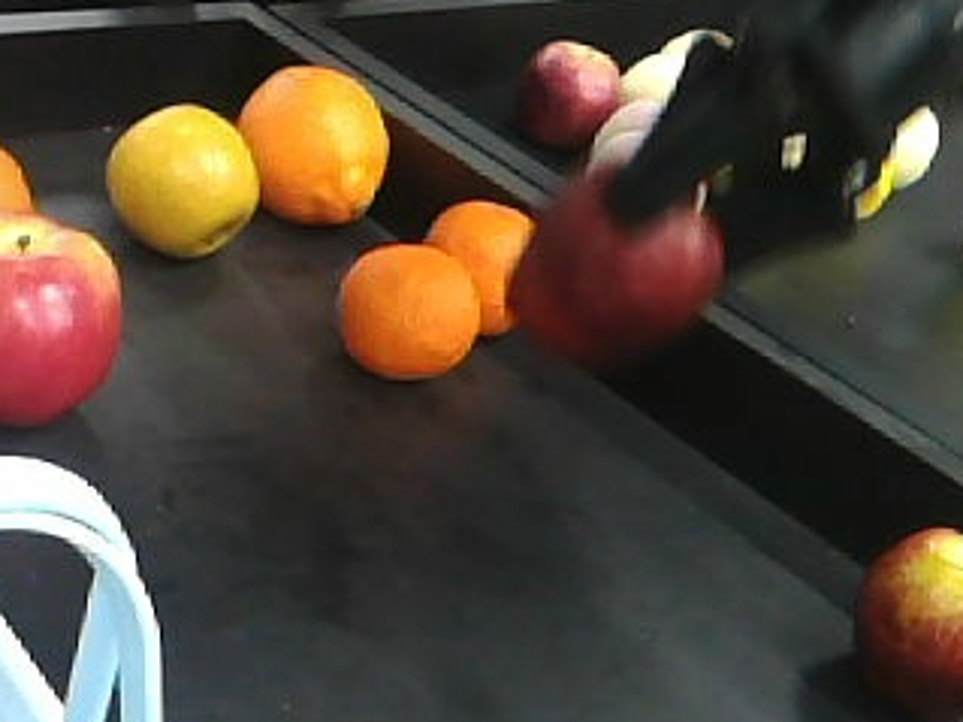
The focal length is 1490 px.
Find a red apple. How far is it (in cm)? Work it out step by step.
Position in the image: (10, 294)
Edges: (13, 212), (13, 424)
Apparent size = 424 - 212 = 212 px
Actual size ~ 9.4 cm
Distance from the camera = focal length * actual size / apparent size = 1490 * 9.4 / 212 = 66.1 cm
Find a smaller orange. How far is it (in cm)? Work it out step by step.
Position in the image: (406, 300)
Edges: (339, 312), (478, 312)
Apparent size = 478 - 339 = 139 px
Actual size ~ 7.2 cm
Distance from the camera = focal length * actual size / apparent size = 1490 * 7.2 / 139 = 77.2 cm
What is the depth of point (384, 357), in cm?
77.4
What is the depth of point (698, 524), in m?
0.77
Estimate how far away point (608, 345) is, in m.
0.62
